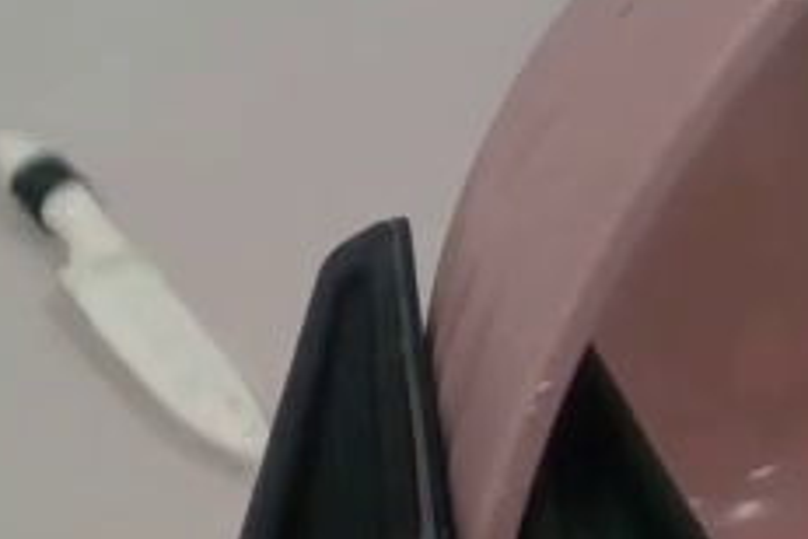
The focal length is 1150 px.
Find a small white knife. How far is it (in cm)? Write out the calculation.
Pixel: (148, 327)
Edge pixels: (92, 326), (157, 273)
Size in the image = √((157 − 92)² + (326 − 273)²) = 84 px
Actual size ≈ 2.8 cm
Distance = focal length × actual size / size in the image = 1150 × 2.8 / 84 = 38.3 cm
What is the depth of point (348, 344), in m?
0.095
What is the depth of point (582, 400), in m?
0.088
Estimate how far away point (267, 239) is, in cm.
40.6
